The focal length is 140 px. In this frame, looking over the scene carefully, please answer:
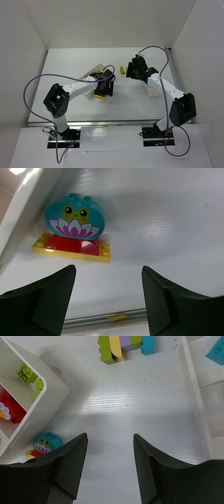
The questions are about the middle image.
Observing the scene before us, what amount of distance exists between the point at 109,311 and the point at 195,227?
21.8 centimetres

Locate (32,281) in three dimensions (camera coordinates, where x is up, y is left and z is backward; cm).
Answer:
(-4.7, 13.1, -22.7)

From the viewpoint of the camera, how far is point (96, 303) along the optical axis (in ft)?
0.874

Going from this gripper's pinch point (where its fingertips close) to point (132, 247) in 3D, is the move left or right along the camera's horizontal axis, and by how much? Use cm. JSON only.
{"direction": "right", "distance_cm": 3.6}

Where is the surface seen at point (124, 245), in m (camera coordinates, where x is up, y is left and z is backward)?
(0.011, -0.019, -0.202)

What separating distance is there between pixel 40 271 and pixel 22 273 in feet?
0.093

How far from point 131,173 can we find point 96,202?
51 millimetres

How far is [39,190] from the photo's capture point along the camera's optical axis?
93 mm

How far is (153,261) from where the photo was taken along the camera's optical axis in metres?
0.222

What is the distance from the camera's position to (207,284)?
260 mm

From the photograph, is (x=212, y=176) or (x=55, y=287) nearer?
(x=55, y=287)

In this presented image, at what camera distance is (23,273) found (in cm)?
21.6

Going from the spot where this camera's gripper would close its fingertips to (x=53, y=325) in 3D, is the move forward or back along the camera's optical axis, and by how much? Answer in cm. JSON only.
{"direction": "back", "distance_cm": 5.1}

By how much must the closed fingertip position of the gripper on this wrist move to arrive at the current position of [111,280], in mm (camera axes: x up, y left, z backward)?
(-31, -5, -88)

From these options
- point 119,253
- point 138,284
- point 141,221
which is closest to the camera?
point 141,221

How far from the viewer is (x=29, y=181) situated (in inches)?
2.93

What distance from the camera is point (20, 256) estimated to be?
0.200 meters

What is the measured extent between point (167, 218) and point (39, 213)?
6.39 inches

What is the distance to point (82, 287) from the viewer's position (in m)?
0.241

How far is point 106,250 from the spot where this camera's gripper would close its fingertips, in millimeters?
37

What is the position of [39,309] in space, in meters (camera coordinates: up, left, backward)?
(-0.033, 0.043, -0.080)

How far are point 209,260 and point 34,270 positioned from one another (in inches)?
11.23

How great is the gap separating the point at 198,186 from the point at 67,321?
1.072ft

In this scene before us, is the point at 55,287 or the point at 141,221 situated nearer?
the point at 55,287

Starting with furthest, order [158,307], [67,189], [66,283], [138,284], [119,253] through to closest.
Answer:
1. [138,284]
2. [119,253]
3. [67,189]
4. [66,283]
5. [158,307]

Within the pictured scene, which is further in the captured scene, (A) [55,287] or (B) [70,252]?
(B) [70,252]

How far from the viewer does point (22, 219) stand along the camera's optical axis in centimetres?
9.4
